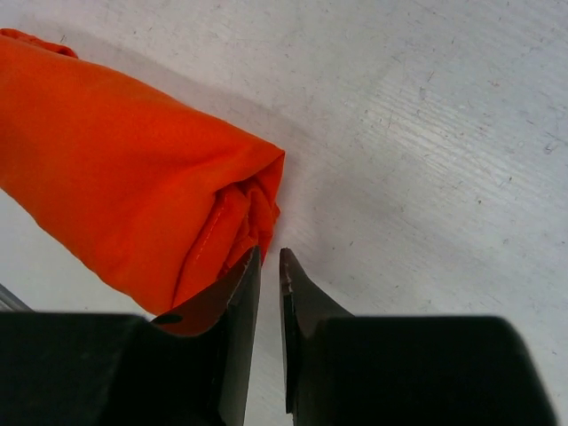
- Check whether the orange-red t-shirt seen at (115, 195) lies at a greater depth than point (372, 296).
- no
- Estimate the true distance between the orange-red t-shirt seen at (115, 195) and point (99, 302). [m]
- 0.128 m
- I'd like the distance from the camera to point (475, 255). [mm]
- 181 mm
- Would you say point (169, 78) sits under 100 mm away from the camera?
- no
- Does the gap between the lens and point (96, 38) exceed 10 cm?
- yes
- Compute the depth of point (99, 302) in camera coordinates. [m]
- 0.259 m
